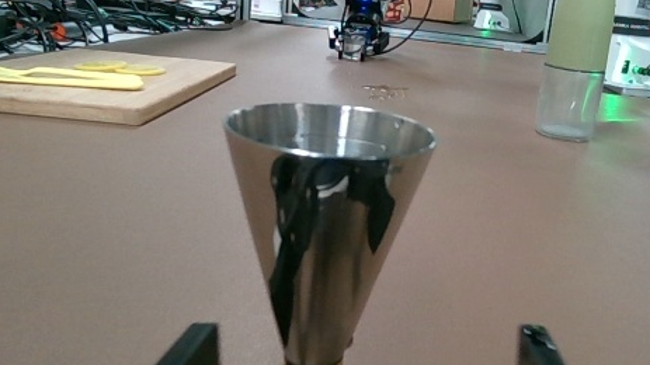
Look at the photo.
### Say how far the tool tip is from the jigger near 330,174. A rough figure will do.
3 inches

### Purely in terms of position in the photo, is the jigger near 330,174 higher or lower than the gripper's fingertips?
higher

